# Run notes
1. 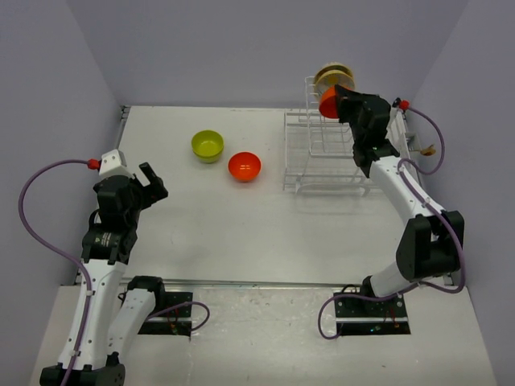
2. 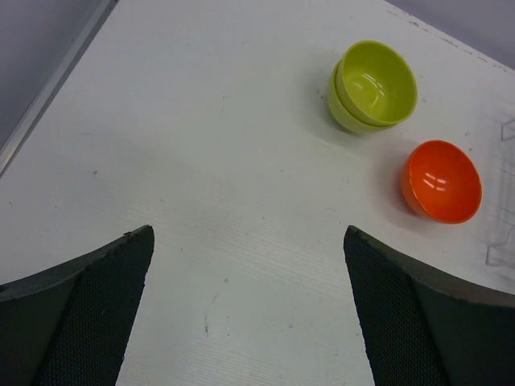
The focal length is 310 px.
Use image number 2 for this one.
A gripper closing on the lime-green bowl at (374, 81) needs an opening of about 11.3 cm.
